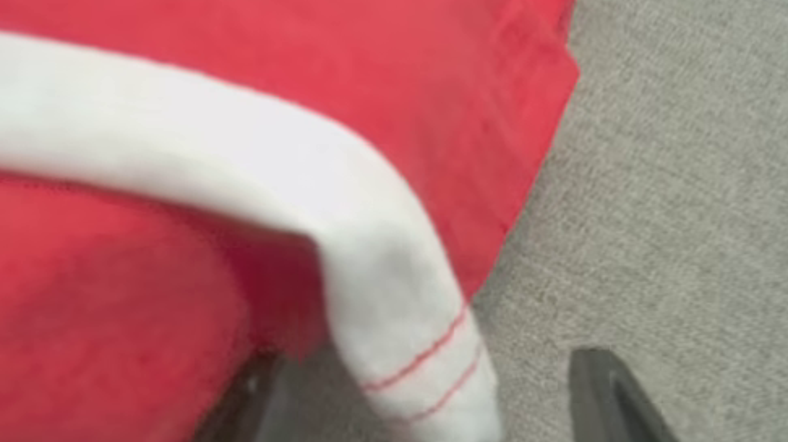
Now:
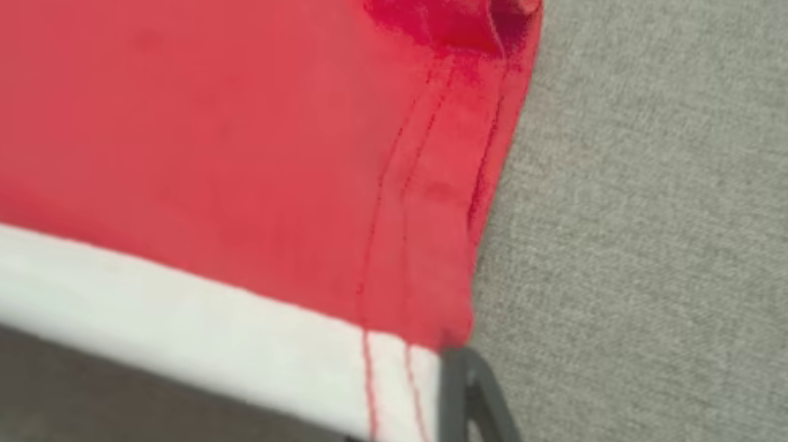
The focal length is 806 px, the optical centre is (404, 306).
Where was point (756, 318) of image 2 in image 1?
out of view
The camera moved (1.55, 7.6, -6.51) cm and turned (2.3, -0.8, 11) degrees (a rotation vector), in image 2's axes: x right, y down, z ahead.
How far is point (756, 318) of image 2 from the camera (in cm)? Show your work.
Match in image 1: out of view, so can't triangulate
Depth by eye: about 15.9 cm
